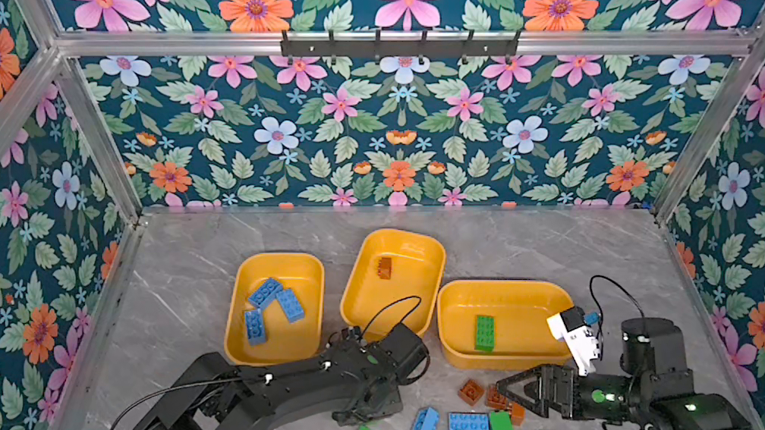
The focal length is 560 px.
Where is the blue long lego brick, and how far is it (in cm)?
(272, 287), 106.4 cm
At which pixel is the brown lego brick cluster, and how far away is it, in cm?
(470, 391), 93.8 cm
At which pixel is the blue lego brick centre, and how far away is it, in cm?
(424, 419), 89.0 cm
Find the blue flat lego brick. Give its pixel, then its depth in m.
(474, 422), 0.902 m
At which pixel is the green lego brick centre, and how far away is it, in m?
(500, 423), 0.895 m
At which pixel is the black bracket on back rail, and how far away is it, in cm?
(419, 50), 93.3 cm
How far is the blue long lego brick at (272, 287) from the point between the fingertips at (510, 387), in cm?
49.4
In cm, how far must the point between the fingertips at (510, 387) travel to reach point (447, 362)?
20.1
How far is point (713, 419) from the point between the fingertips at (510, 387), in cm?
26.0
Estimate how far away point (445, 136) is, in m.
1.124
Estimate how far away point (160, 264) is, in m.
1.139
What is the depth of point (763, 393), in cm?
96.8
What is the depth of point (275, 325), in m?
1.025
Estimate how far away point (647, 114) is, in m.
1.078
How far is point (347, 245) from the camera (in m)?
1.158
